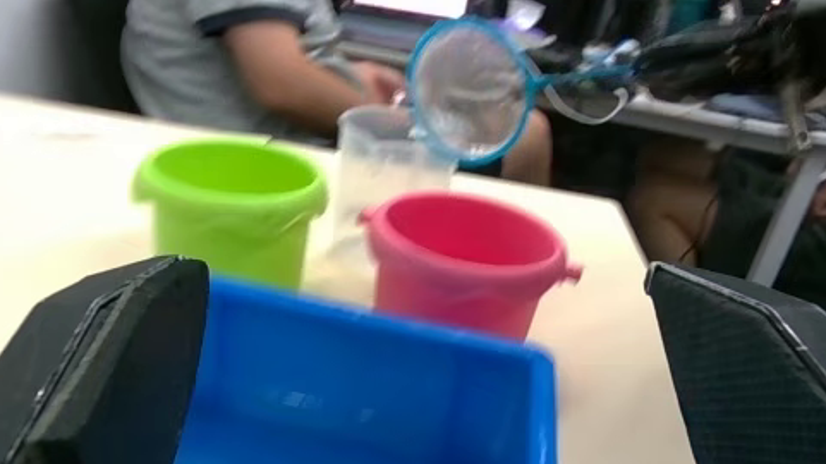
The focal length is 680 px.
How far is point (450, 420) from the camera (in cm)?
31.5
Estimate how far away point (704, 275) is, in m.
0.086
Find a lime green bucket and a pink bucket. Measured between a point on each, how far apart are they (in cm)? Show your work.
Lime green bucket: pixel (237, 205), depth: about 38.7 cm
Pink bucket: pixel (443, 267), depth: about 35.3 cm
Offset across the image: about 12.1 cm
Depth offset = 38.7 - 35.3 = 3.4 cm
Total distance = sqrt(offset across the image^2 + depth offset^2) = sqrt(12.1^2 + 3.4^2) = 12.6 cm
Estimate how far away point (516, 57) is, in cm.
41.7
